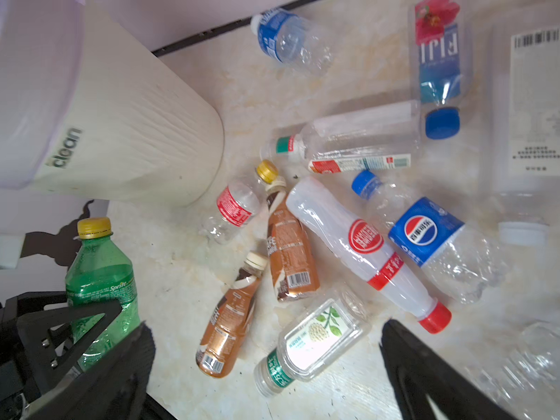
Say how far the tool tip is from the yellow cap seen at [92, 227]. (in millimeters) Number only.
244
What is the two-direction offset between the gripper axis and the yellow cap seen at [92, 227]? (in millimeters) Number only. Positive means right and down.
(-183, 50)
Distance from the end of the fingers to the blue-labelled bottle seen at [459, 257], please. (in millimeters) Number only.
213
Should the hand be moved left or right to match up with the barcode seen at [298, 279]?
right
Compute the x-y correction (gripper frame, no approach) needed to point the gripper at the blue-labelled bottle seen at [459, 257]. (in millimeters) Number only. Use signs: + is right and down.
(178, 53)
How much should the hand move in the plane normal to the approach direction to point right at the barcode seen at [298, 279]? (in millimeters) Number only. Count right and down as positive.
(40, 120)
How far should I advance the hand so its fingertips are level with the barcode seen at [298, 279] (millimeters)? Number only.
150
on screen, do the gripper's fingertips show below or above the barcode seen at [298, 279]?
below
